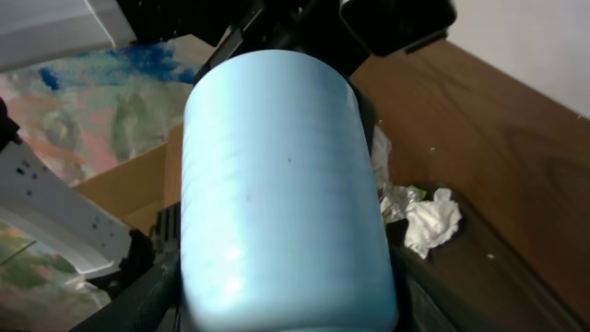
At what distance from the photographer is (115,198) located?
1.00 meters

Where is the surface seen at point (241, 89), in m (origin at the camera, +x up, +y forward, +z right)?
(0.023, 0.093, -0.016)

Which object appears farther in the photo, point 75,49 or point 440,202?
point 440,202

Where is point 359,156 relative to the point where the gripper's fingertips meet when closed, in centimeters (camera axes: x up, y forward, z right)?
(3.7, 0.1, 2.2)

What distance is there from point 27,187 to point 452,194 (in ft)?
1.82

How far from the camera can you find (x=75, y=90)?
31.38 inches

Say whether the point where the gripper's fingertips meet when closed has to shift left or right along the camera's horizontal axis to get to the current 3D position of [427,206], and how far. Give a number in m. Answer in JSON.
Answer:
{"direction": "right", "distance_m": 0.203}

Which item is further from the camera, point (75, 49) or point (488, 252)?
point (488, 252)

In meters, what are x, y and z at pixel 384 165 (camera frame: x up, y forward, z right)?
(-0.002, 0.487, 0.151)

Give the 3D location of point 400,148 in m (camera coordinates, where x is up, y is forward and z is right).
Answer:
(0.032, 0.574, 0.208)

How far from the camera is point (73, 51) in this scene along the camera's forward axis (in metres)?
0.20

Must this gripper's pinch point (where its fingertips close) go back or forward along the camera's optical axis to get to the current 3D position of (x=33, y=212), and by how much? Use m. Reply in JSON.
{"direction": "forward", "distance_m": 0.215}

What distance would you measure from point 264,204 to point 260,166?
1.1 centimetres

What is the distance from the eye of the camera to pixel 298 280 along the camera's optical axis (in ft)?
0.23

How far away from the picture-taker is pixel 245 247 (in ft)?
0.24

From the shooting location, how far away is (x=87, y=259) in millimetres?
375

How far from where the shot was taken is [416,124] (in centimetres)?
60.0

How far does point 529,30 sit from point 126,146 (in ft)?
3.39

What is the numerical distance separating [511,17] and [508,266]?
0.45 meters

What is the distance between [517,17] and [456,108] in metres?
0.18

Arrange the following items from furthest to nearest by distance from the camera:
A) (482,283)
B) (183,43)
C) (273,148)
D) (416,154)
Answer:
(183,43)
(416,154)
(482,283)
(273,148)

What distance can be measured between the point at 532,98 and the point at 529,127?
0.08 m

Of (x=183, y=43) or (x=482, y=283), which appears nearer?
(x=482, y=283)

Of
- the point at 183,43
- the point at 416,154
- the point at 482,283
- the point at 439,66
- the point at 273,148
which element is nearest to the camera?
the point at 273,148

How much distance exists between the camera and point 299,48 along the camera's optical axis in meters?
0.14

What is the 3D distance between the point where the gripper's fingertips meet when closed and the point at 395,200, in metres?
0.42

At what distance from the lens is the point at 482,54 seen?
2.135 feet
